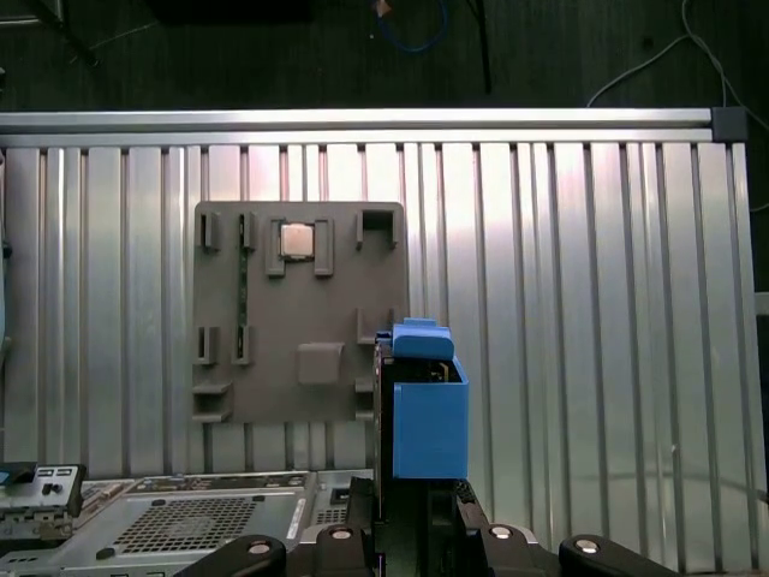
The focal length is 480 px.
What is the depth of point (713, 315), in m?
0.50
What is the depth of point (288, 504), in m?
0.38
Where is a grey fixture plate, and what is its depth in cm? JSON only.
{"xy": [302, 362], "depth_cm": 33.0}
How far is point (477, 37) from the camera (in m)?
1.36
